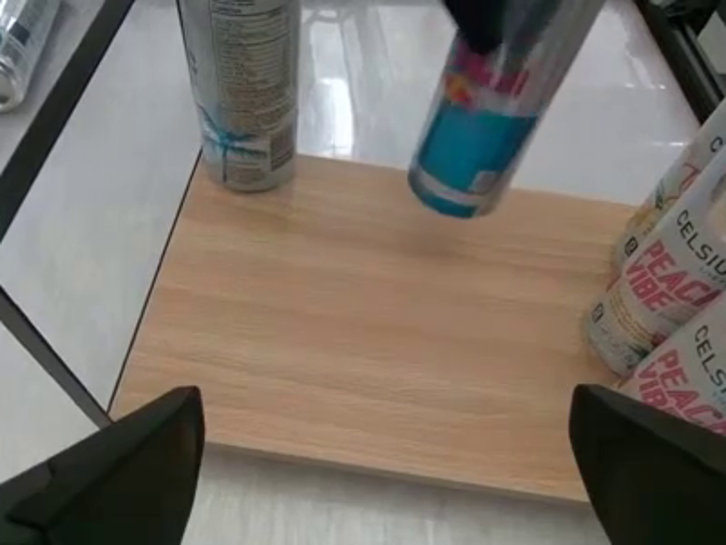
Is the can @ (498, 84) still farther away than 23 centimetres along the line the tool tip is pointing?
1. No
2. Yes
1.
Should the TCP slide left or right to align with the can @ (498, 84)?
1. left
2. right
2.
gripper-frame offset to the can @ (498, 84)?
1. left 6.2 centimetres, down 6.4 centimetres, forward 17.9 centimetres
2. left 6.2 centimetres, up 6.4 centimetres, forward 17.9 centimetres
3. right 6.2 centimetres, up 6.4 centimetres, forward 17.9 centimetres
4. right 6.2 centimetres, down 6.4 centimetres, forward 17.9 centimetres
3.
